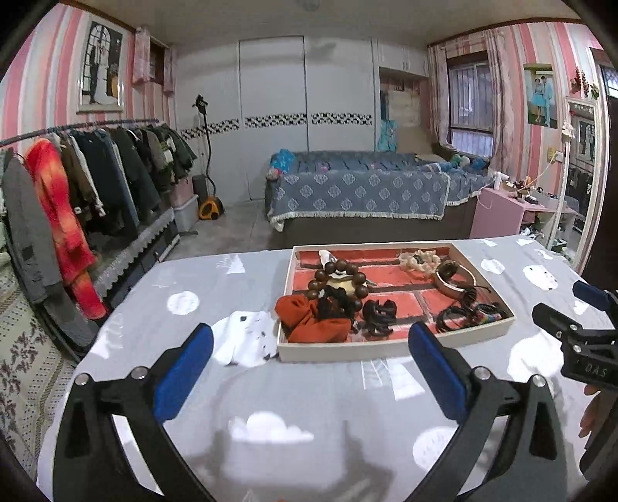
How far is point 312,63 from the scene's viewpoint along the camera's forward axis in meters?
2.580

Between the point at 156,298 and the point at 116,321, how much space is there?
9.1cm

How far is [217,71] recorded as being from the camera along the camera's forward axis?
245.5cm

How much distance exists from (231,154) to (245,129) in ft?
1.373

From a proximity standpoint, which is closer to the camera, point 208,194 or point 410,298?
point 410,298

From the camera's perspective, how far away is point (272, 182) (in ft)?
8.052

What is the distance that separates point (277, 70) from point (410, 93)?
209.6 cm

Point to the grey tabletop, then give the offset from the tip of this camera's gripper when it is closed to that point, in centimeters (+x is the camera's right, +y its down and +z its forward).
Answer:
(174, 340), offset (-19.0, 8.8, 15.0)

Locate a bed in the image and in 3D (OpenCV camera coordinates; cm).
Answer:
(359, 189), at (33.4, -42.0, 151.1)

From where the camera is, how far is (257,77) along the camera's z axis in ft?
8.550

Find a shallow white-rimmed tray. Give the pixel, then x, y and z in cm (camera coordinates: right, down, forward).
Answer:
[348, 351], at (4.4, 11.0, 24.8)

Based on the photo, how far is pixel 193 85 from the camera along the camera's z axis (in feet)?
8.178

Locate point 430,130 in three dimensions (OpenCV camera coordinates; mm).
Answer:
(1919, -1941, 3035)

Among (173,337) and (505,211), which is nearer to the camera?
(173,337)

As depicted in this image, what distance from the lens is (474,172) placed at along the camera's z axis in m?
2.199

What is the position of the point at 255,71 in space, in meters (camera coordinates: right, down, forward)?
(-0.746, -2.544, 2.555)

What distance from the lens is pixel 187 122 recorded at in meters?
2.758

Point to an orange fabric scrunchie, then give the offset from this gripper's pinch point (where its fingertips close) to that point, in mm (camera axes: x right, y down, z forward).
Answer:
[317, 323], offset (10, 46, 137)

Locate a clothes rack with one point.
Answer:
[97, 170]

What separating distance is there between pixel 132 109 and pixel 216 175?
1.663 metres

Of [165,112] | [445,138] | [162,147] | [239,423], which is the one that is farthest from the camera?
[445,138]

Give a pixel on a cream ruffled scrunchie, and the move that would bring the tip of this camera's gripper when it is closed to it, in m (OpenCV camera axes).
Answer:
(417, 261), offset (0.202, -0.020, 0.281)

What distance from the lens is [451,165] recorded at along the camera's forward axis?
2.302 meters
